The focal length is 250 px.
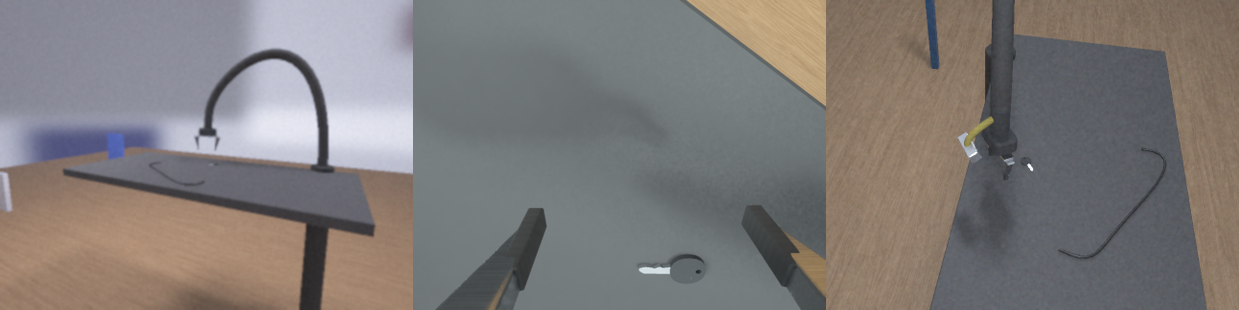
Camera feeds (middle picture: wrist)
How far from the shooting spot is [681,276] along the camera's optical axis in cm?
17.8

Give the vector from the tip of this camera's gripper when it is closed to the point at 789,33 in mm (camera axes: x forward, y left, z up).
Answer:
(676, -521, 403)

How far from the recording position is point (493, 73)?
0.13m

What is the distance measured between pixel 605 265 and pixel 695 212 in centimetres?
7.7

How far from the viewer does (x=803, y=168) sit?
14.3 cm

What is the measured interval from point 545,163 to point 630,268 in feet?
0.33

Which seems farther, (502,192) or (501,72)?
(502,192)

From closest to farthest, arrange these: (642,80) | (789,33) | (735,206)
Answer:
(642,80) < (735,206) < (789,33)

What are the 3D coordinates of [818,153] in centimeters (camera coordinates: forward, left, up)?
(13.9, -11.2, 0.1)

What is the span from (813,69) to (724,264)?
92.1 centimetres

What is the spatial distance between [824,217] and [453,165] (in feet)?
0.77

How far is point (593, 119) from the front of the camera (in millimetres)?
135

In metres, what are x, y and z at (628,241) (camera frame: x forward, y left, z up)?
(0.171, -0.006, -0.060)

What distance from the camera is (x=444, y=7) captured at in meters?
0.12

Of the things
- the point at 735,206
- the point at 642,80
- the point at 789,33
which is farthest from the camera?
the point at 789,33

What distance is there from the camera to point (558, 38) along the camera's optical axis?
119mm

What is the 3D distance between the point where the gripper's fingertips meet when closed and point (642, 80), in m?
0.07

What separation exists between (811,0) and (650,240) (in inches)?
37.05

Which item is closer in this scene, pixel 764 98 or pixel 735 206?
pixel 764 98

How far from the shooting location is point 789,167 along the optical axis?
0.471 ft

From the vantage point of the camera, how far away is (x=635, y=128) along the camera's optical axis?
0.448 feet

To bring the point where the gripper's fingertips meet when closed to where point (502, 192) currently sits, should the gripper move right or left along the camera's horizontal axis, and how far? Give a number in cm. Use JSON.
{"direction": "left", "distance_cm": 8.4}

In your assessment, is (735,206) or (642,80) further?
(735,206)

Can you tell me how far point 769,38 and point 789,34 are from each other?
5.8cm

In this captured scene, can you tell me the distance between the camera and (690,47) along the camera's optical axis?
0.389 ft

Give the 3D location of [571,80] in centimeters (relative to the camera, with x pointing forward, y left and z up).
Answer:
(12.7, 2.5, 3.8)
